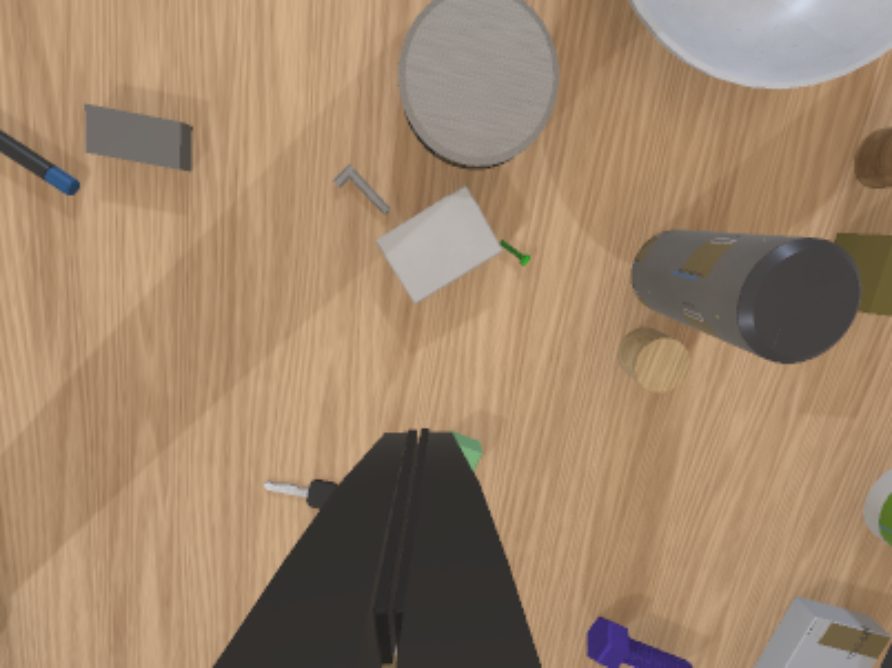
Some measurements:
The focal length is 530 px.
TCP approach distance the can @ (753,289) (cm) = 12.5
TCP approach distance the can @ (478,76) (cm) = 22.9
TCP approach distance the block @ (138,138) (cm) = 23.3
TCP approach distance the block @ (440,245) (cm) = 22.8
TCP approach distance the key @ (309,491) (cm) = 21.8
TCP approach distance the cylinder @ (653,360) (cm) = 21.6
